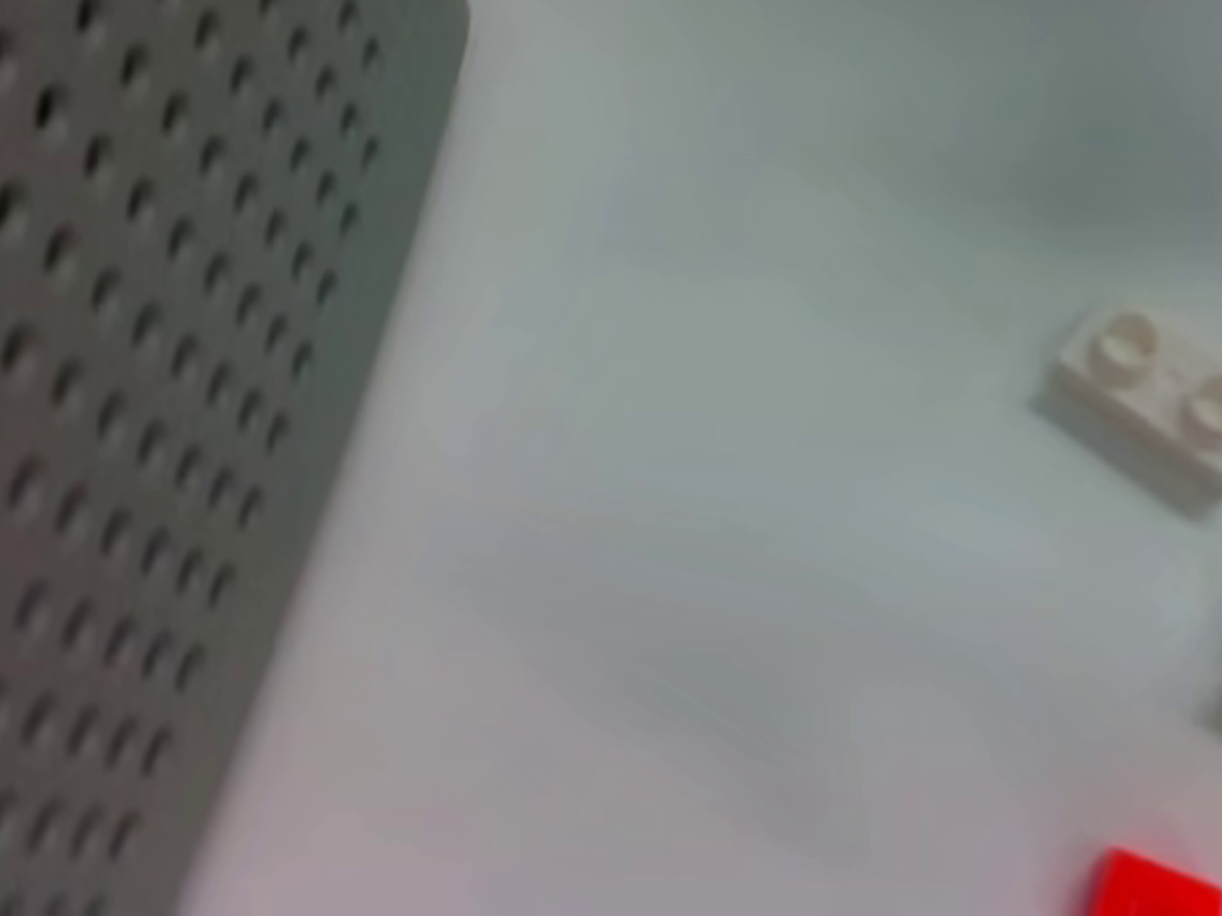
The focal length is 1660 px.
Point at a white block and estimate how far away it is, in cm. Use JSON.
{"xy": [1130, 367], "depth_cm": 24.4}
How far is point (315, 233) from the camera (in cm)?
21.8
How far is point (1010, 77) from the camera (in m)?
0.276
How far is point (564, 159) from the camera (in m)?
0.274
